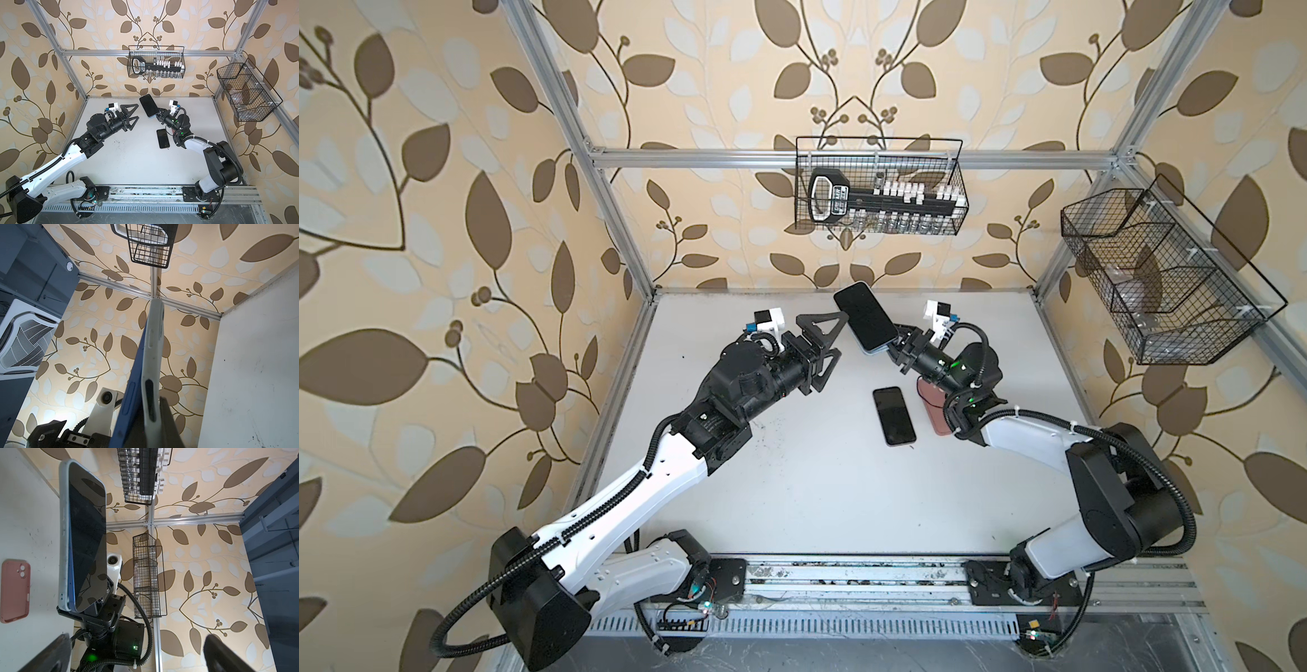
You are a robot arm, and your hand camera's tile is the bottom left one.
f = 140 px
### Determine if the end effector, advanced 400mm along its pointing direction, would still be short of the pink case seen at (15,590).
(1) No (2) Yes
(1)

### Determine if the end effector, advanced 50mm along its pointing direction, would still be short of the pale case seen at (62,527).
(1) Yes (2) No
(1)

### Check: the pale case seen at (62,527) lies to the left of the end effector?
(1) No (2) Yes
(2)

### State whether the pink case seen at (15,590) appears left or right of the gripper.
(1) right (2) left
(2)

